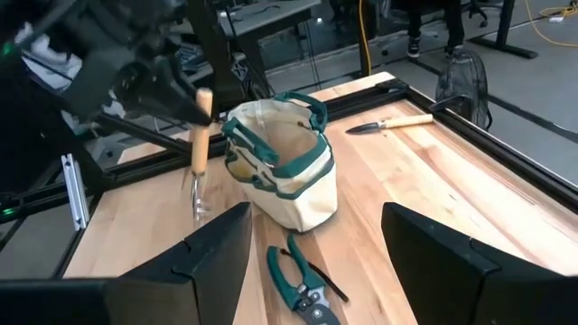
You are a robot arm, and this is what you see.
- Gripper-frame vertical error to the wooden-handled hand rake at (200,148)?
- down by 1.7 in
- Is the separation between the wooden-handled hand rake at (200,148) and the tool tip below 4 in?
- nope
